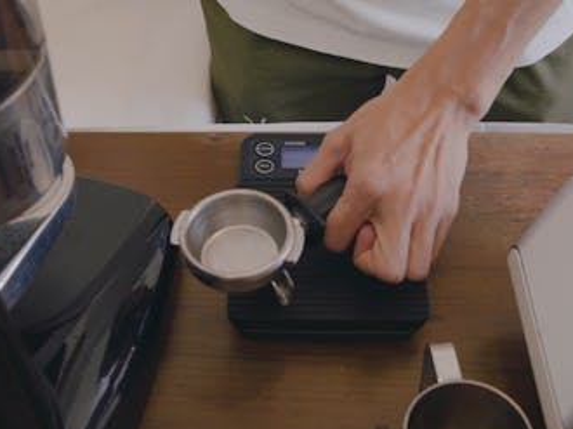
> Can you estimate how wide the portafilter handle at x=316, y=207 actually is? Roughly is fine.
around 28 mm
> Between the portafilter handle at x=316, y=207 and the digital coffee scale at x=318, y=268, how far is it? Roughly is fine.
around 39 mm
> From the camera, how far is the digital coffee scale at x=318, y=268? Roughly is fine.
around 724 mm
